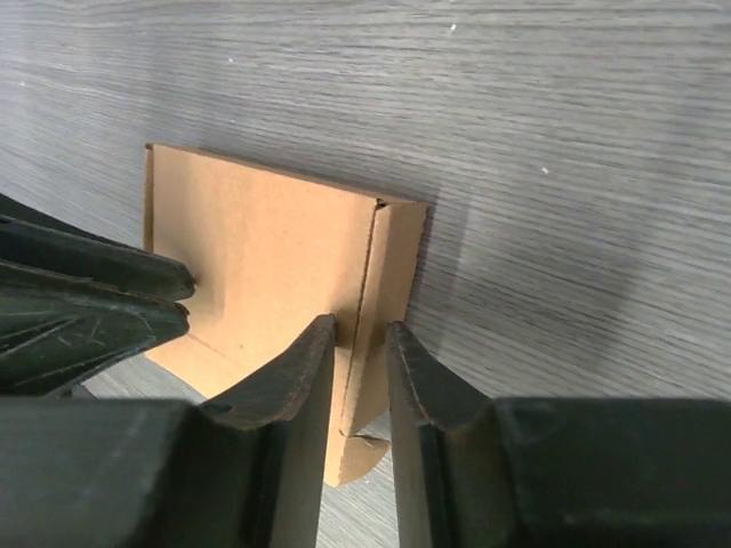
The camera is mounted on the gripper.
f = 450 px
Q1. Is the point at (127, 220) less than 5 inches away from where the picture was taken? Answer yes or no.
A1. no

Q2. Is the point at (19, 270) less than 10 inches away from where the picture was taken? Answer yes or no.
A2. yes

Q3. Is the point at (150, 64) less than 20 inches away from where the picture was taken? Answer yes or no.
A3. yes

